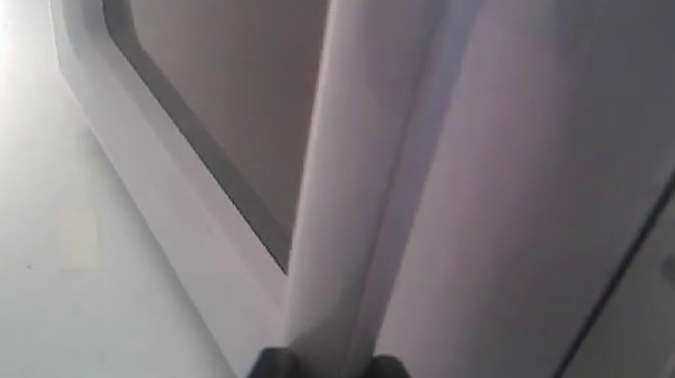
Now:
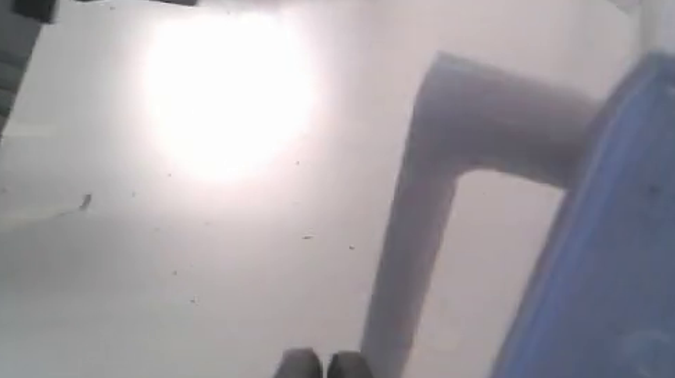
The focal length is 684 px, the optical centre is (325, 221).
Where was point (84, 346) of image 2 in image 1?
out of view
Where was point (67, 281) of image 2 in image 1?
out of view
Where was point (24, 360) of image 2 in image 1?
out of view
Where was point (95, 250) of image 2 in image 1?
out of view
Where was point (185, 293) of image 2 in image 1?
out of view
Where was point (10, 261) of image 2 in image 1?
out of view
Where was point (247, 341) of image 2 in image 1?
out of view
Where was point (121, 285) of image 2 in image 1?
out of view
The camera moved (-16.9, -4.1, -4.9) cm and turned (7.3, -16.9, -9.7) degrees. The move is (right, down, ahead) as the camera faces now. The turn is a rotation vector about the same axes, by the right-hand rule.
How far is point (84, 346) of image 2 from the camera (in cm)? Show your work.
Match in image 1: out of view, so can't triangulate
Depth by eye: about 35.9 cm
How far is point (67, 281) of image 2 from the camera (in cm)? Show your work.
Match in image 1: out of view, so can't triangulate
Depth by eye: about 39.7 cm
